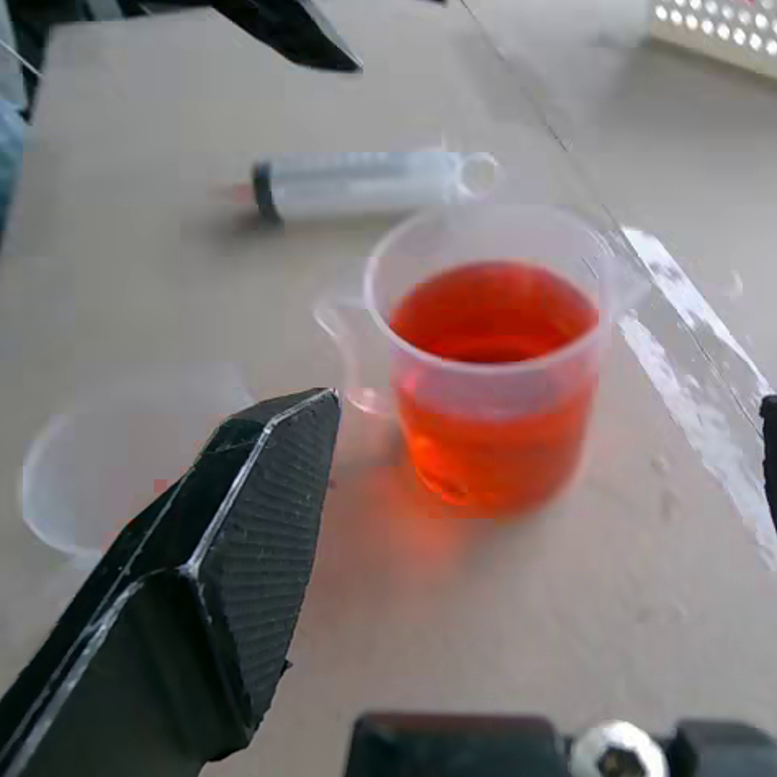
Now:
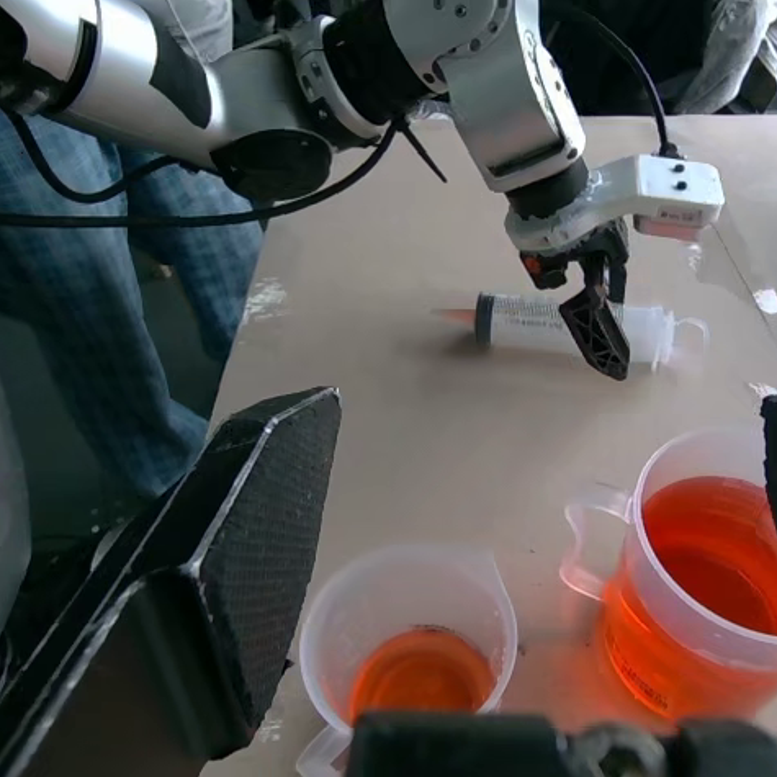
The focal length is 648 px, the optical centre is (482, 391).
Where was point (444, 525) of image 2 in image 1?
[242, 391]
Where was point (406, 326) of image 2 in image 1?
[191, 215]
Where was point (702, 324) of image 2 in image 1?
[492, 158]
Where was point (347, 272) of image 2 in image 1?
[123, 175]
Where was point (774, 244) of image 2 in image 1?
[569, 77]
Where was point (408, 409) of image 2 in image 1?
[198, 293]
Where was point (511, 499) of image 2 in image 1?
[310, 353]
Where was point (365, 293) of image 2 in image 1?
[144, 192]
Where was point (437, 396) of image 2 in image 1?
[229, 275]
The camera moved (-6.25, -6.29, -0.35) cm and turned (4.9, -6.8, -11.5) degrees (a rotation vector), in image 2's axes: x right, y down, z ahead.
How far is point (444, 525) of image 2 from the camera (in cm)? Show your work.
Match in image 1: (242, 391)
Lens distortion: small
Corrected for the turn = (242, 391) rotated by (-4.9, 6.8, 11.5) degrees = (325, 407)
Parallax in x = 325 - 444 = -119 px
Pixels from centre = 325 - 482 = -157 px
Depth = (focal length · move right - pixels from centre · move ahead) / parallax = (648 · (-6.25) - (-157) · (-0.35)) / (-119) = (-4050 - 54.95) / (-119) = -4104.95 / (-119) = 34.5 cm
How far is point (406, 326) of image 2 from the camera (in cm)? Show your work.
Match in image 1: (191, 215)
Lens distortion: small
Corrected for the turn = (191, 215) rotated by (-4.9, 6.8, 11.5) degrees = (316, 236)
Parallax in x = 316 - 406 = -90 px
Pixels from centre = 316 - 482 = -166 px
Depth = (focal length · move right - pixels from centre · move ahead) / parallax = (648 · (-6.25) - (-166) · (-0.35)) / (-90) = (-4050 - 58.1) / (-90) = -4108.1 / (-90) = 45.6 cm
